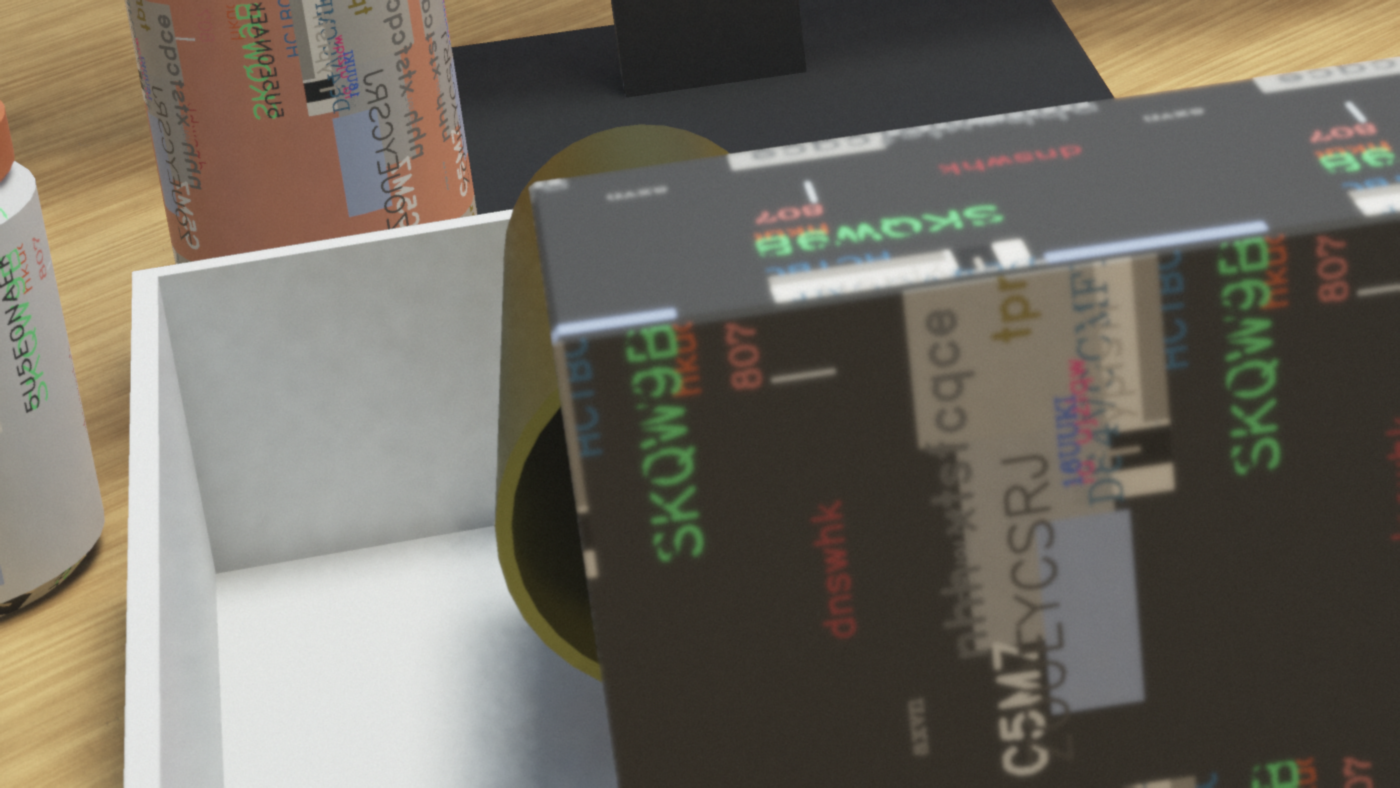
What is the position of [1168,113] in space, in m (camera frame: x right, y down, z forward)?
(0.056, -0.034, 0.408)

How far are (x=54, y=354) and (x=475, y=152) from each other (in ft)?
0.83

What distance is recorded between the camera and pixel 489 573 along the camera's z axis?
74.8cm

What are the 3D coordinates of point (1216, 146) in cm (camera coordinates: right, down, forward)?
(6.0, -2.9, 39.6)

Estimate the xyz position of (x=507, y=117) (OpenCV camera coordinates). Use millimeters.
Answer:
(-58, -83, 1019)

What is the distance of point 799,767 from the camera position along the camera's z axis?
1.274 feet

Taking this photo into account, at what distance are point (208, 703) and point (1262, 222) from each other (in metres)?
0.34

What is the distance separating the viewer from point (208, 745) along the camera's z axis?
648mm

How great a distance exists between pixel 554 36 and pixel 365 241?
14.16 inches

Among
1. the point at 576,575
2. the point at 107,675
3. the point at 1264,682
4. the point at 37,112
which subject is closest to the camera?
the point at 1264,682

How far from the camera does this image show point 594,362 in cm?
36.7

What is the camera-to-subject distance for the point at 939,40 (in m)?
1.04

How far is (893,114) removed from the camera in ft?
3.21

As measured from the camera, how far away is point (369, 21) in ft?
2.63

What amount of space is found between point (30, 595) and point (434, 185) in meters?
0.14

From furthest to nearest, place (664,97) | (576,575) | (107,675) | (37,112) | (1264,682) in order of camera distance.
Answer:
(37,112)
(664,97)
(107,675)
(576,575)
(1264,682)

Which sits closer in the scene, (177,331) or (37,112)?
(177,331)

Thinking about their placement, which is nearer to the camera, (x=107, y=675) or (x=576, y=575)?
(x=576, y=575)

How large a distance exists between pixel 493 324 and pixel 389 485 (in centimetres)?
4.4

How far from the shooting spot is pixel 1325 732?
15.48 inches

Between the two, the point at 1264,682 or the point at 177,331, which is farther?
the point at 177,331

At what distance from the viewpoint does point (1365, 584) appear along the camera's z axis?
386 millimetres

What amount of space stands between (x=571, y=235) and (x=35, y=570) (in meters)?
0.39
